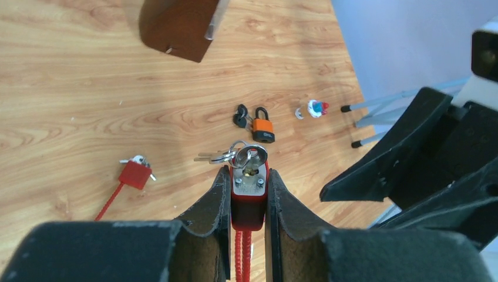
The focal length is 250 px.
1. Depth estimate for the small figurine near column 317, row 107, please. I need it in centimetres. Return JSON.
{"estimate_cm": 54.2}
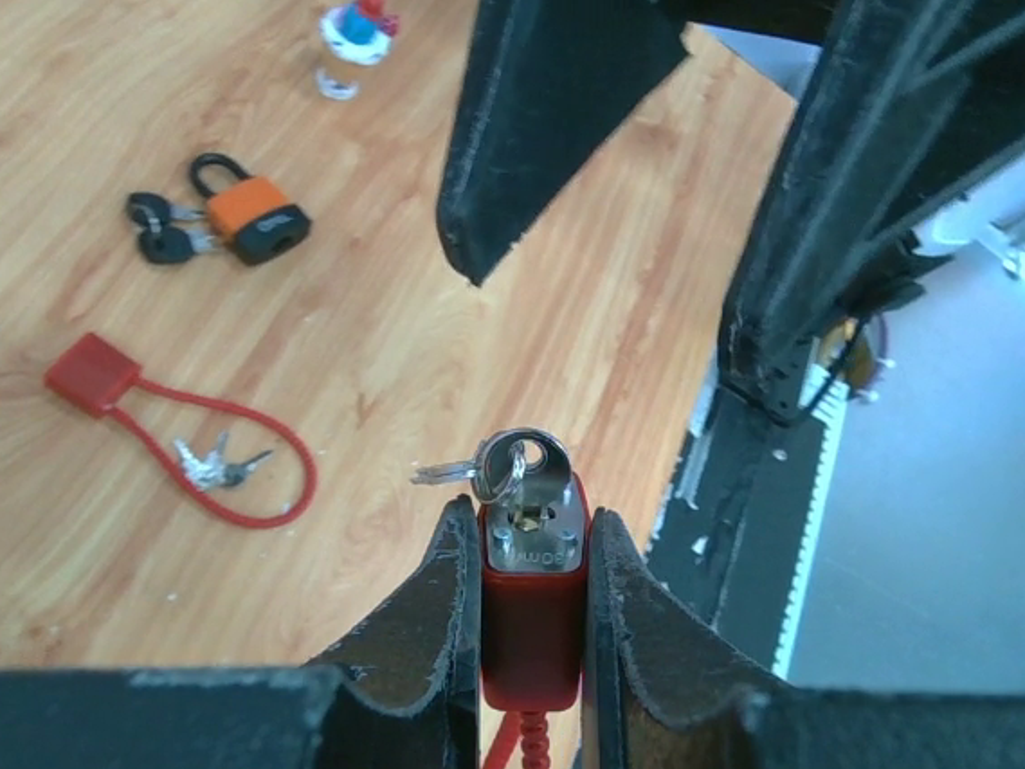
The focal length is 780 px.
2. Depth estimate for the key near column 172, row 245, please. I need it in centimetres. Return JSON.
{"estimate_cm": 42.8}
